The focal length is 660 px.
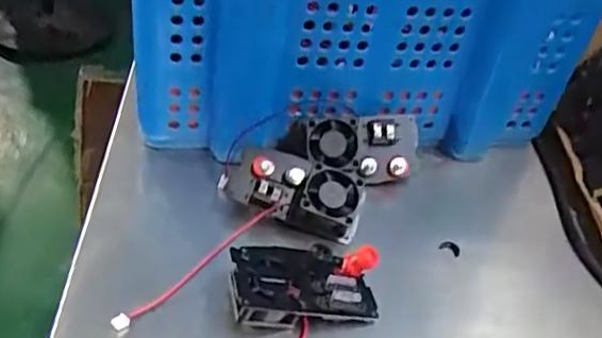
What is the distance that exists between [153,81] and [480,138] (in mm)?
265

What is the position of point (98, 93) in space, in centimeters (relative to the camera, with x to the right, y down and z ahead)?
(-30.7, -11.5, 101.1)

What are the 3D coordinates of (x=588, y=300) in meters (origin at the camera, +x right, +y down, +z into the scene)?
(0.201, 0.092, 0.463)

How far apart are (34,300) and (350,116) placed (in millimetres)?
1027

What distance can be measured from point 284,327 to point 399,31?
0.702 ft

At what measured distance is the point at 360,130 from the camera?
513 millimetres

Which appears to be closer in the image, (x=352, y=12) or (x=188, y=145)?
(x=352, y=12)

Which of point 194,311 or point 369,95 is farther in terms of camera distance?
point 369,95

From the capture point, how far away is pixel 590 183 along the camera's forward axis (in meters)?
0.517

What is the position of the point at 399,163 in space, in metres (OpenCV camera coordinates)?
(0.076, -0.004, 0.516)

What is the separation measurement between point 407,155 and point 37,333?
0.979m

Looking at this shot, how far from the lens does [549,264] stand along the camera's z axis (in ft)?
1.613

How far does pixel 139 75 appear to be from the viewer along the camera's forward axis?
0.512 metres

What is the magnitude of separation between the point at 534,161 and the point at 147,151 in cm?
31.9

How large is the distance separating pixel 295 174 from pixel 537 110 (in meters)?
0.210

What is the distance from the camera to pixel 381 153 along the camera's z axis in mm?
517

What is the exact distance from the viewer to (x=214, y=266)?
0.433 m

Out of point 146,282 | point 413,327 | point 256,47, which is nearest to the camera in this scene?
point 413,327

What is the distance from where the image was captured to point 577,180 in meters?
0.523

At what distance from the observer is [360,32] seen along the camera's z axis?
0.464 meters

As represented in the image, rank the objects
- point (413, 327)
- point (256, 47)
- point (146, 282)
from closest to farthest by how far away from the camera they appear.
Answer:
point (413, 327)
point (146, 282)
point (256, 47)

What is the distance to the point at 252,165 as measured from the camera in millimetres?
483
